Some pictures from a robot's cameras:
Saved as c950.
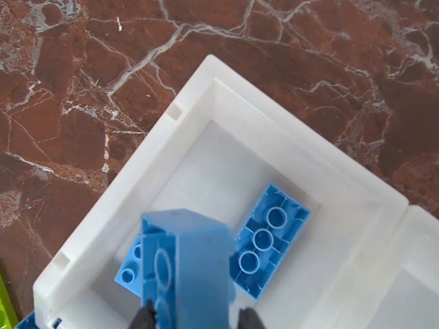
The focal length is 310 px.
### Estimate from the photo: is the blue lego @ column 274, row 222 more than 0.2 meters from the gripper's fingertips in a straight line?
nope

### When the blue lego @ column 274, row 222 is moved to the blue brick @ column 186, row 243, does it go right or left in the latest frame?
left

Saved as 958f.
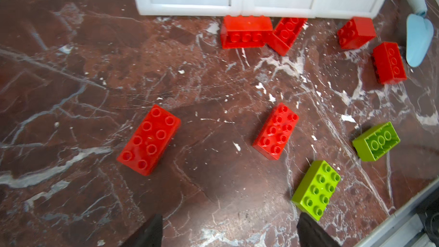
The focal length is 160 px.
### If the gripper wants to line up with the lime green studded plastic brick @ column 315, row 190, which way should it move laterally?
right

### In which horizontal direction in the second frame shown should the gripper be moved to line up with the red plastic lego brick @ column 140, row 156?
left

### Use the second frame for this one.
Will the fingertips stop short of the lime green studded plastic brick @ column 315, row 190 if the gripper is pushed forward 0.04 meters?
yep

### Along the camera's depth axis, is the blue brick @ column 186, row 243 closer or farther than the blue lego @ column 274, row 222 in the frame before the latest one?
closer

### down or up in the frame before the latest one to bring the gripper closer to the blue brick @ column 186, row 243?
up

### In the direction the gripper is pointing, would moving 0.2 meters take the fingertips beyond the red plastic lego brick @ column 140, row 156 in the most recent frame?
yep

